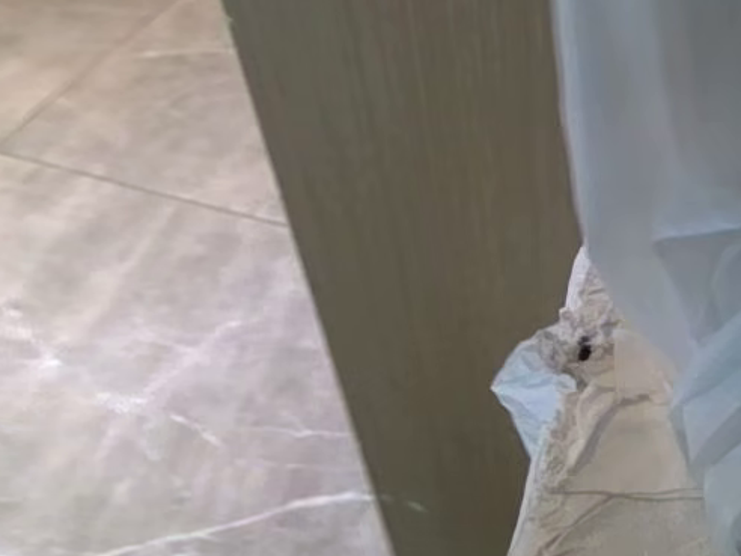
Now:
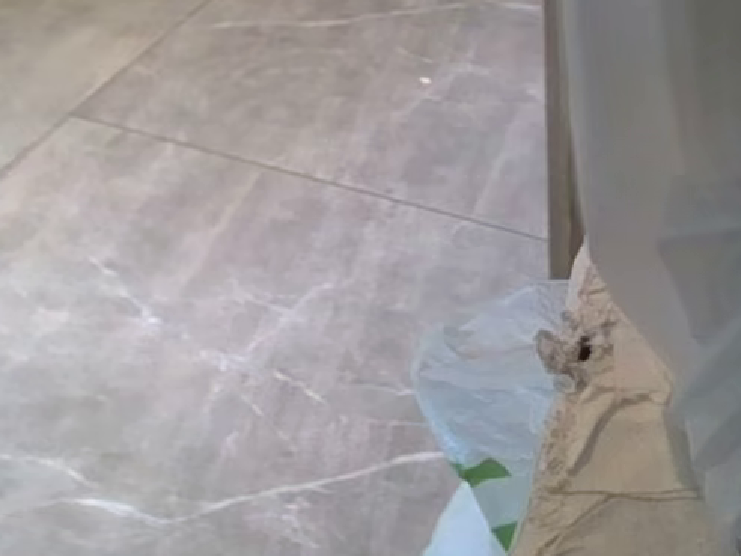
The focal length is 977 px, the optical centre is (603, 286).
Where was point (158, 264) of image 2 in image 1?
[64, 303]
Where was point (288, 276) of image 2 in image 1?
[195, 313]
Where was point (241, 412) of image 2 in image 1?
[136, 457]
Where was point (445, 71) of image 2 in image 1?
hidden
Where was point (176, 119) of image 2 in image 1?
[95, 152]
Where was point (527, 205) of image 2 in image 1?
hidden
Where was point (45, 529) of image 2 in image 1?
out of view
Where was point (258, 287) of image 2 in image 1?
[163, 325]
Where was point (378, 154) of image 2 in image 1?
hidden
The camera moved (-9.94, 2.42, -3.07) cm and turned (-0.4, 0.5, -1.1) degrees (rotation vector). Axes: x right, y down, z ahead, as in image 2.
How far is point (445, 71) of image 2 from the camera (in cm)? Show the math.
In image 1: hidden, so can't triangulate
Estimated depth ≈ 132.4 cm
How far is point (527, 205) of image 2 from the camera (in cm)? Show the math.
In image 1: hidden, so can't triangulate
Estimated depth ≈ 114.1 cm
